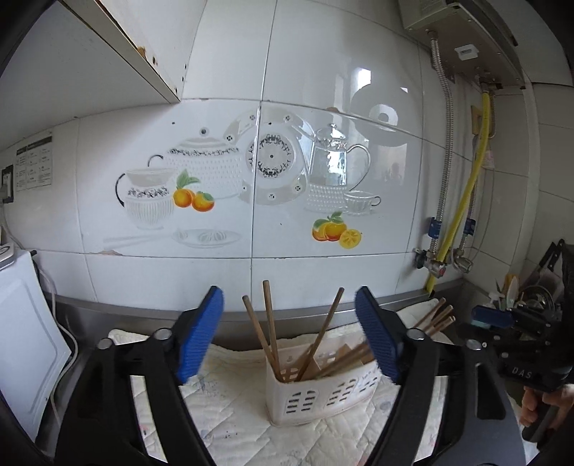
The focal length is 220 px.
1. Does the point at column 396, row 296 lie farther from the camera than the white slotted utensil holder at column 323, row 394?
yes
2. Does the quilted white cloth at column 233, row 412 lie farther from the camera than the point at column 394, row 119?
no
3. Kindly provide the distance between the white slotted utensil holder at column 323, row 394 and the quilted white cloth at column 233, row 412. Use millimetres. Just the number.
161
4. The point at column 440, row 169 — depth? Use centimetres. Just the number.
40.8
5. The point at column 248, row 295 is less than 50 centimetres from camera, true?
yes
